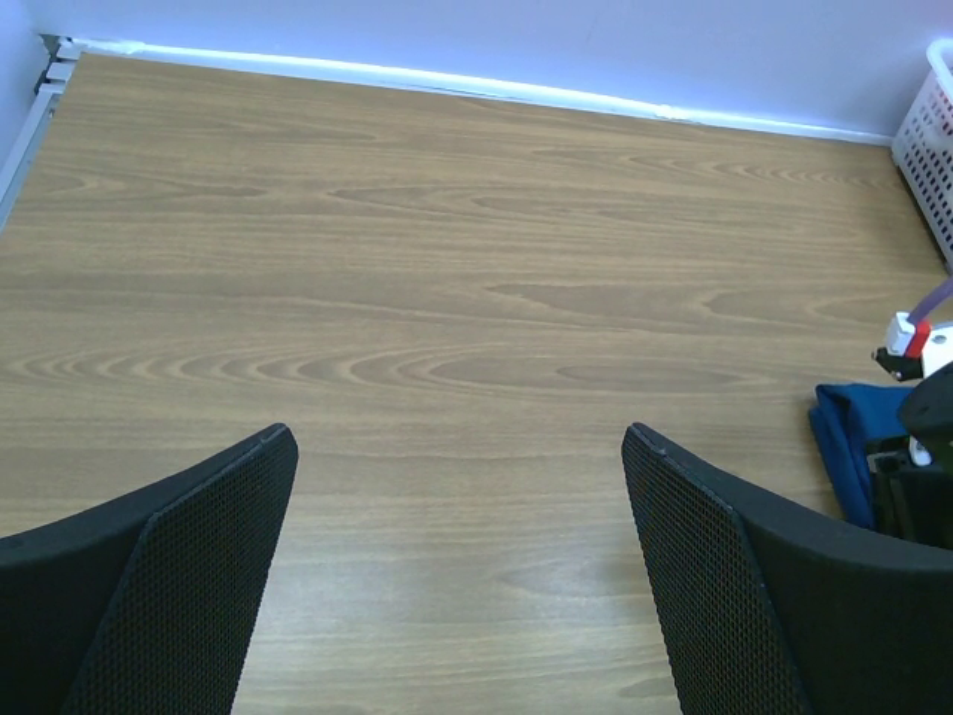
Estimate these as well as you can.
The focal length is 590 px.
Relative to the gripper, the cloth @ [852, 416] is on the right.
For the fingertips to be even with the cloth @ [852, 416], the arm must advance 16.7 centimetres.
